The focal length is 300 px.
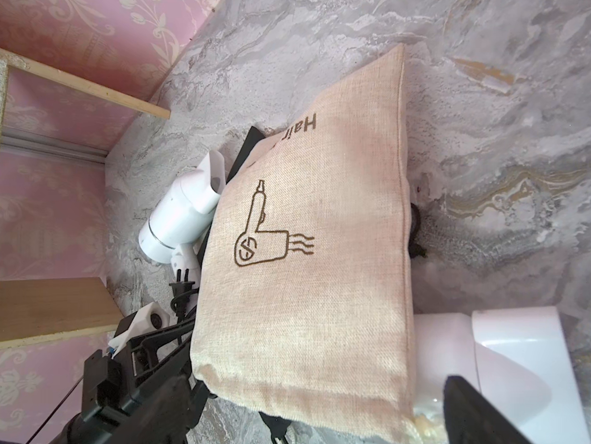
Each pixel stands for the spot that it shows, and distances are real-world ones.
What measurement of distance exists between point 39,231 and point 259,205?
0.709 metres

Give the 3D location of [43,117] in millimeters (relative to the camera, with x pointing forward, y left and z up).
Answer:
(675, 539, 208)

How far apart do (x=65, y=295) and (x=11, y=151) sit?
13.24 inches

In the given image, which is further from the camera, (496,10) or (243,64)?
(243,64)

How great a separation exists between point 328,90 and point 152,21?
42.5 centimetres

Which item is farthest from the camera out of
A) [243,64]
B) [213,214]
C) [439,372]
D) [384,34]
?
[243,64]

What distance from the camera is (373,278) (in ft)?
0.566

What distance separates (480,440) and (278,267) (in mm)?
152

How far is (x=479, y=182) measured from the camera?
20.6 cm

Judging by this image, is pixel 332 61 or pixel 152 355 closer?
pixel 152 355

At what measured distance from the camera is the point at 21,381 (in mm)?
615

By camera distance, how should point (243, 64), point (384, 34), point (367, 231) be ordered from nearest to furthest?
1. point (367, 231)
2. point (384, 34)
3. point (243, 64)

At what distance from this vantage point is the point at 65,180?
2.489 ft

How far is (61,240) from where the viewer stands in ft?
2.368

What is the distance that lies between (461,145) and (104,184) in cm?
86.6

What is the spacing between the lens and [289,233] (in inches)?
8.49

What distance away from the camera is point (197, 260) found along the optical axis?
0.412m

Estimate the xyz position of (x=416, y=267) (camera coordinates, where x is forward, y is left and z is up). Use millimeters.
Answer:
(232, -96, -33)

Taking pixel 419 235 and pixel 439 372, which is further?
pixel 419 235

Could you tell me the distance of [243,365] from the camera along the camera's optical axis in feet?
0.658

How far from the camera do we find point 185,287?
0.368 metres

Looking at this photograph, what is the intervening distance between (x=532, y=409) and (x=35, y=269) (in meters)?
0.859

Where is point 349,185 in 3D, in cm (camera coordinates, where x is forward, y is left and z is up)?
(20.2, -3.7, 2.3)
